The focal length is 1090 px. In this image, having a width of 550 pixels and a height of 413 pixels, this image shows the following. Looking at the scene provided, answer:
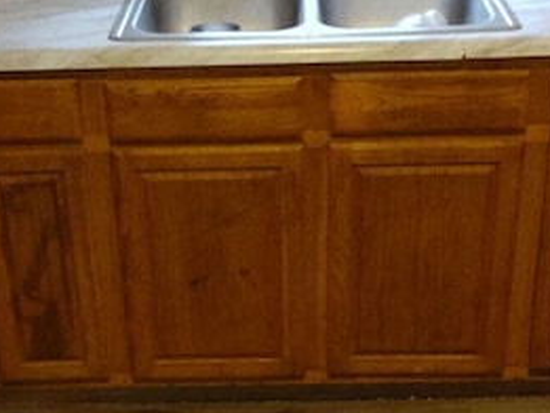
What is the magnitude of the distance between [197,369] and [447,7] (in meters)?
1.04

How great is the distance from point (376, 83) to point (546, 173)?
1.36 ft

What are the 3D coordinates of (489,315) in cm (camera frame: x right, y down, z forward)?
(48, 24, 244)

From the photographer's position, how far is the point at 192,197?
7.58 feet

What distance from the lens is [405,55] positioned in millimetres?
2162

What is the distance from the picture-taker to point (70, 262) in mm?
2372

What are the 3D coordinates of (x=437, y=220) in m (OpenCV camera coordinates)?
(0.35, 0.03, 2.34)

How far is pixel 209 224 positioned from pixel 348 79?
0.43 m

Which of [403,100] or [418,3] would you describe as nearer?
[403,100]

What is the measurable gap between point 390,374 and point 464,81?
719 mm

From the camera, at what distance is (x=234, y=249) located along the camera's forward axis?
237 centimetres

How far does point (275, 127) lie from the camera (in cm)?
225

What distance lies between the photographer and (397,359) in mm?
2496

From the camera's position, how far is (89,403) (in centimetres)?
261

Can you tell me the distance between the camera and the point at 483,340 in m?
2.47

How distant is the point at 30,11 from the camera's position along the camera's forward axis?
2391 millimetres

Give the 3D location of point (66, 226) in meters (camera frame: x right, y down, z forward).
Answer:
(-0.45, 0.04, 2.33)

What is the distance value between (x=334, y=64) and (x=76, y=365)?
0.92 meters

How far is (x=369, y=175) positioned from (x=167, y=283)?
51cm
